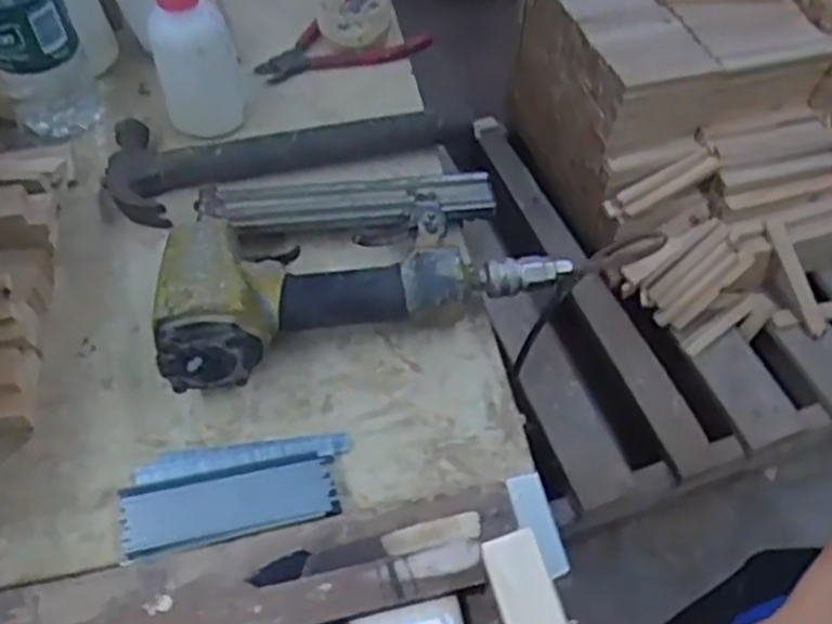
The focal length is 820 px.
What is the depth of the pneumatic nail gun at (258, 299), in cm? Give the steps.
Endpoints: (170, 386), (567, 258)
Real size ≈ 28.4 cm
Apparent size = √((567 − 170)² + (386 − 258)²) = 417 px
Depth = focal length × real size ÷ apparent size = 820 × 28.4 ÷ 417 = 55.8 cm
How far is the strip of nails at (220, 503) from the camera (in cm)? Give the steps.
Endpoints: (119, 496), (347, 451)
Real size ≈ 13.6 cm
Apparent size = √((347 − 119)² + (496 − 451)²) = 232 px
Depth = focal length × real size ÷ apparent size = 820 × 13.6 ÷ 232 = 48.1 cm
